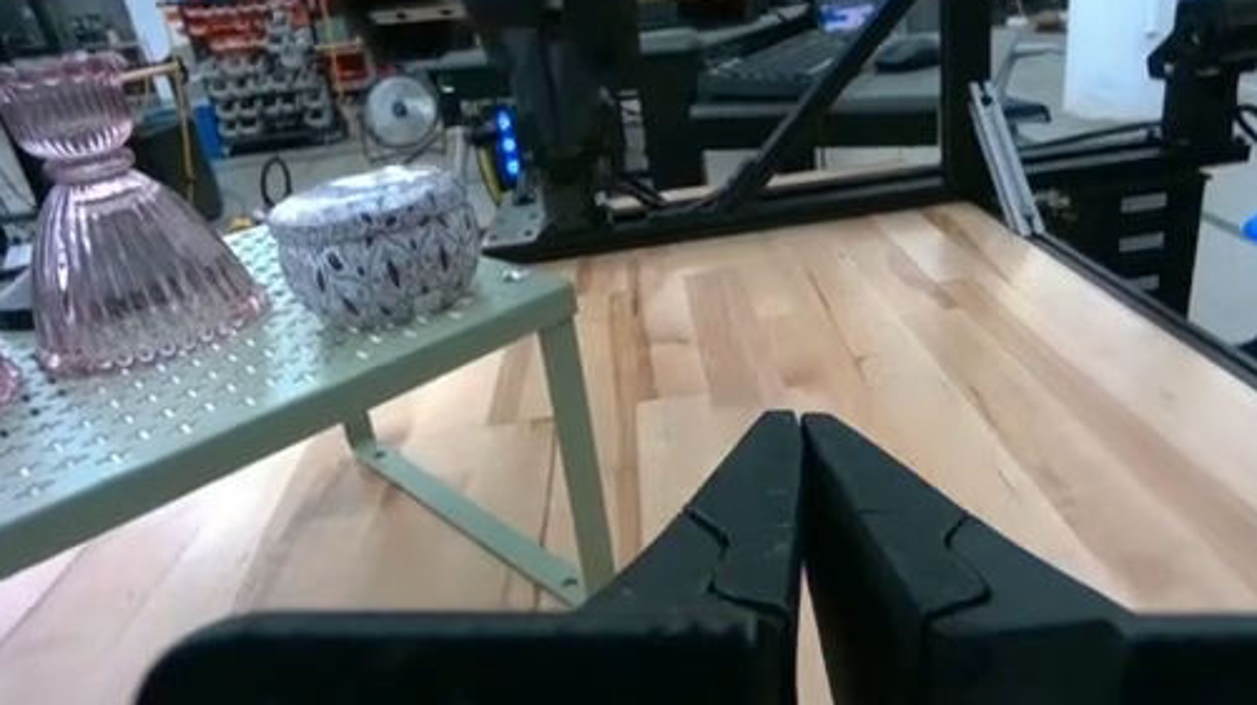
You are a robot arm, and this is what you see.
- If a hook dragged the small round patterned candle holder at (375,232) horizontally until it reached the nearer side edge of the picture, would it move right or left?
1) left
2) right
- 1)
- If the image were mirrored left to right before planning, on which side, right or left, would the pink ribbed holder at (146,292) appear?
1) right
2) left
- 1)
